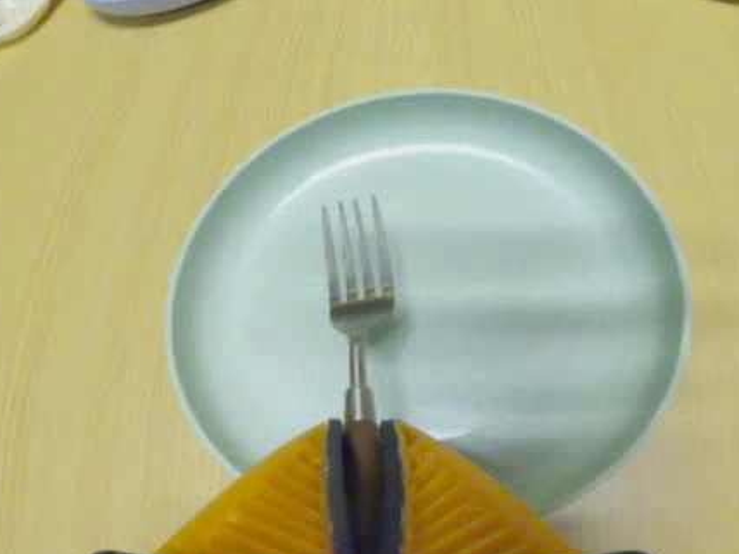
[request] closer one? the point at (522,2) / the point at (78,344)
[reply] point at (78,344)
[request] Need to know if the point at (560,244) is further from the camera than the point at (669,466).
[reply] yes
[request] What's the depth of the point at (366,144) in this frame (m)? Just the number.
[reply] 0.26
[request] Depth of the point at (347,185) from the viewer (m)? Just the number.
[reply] 0.26
